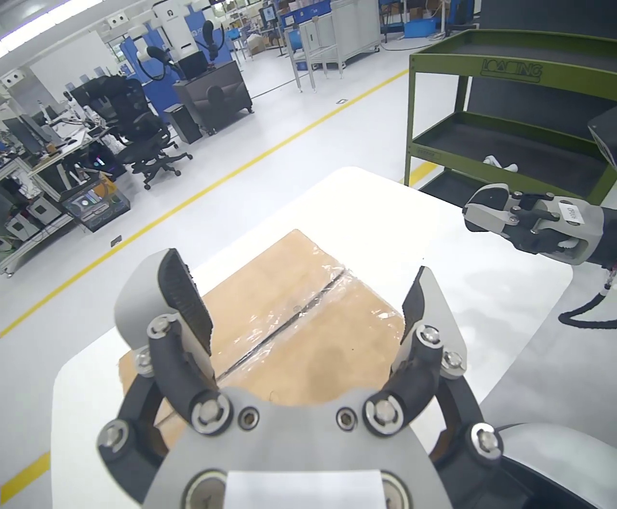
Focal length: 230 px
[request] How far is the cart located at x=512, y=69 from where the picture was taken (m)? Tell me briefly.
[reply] Somewhere near 0.56 meters.
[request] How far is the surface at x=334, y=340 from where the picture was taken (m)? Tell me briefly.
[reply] Somewhere near 0.23 meters.
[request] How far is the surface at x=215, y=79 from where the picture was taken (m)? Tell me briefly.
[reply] Somewhere near 2.94 meters.
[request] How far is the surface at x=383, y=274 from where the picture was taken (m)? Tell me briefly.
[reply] Somewhere near 0.46 meters.
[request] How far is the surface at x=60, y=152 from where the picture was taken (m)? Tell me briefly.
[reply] Somewhere near 2.11 meters.
